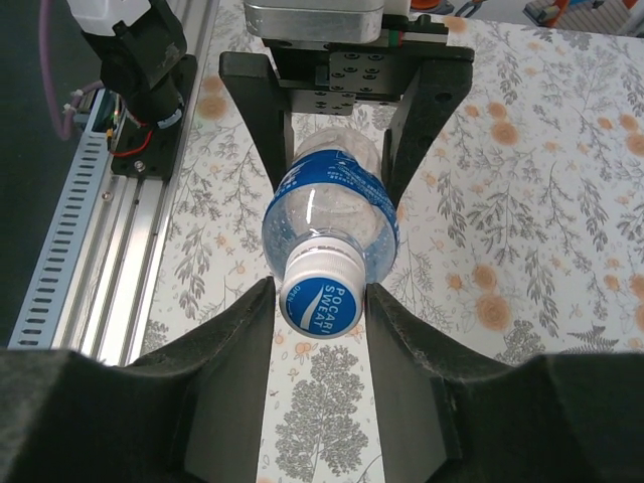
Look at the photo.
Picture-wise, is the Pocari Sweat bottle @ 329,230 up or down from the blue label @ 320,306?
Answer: up
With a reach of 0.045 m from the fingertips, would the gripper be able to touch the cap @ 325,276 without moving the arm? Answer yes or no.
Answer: yes
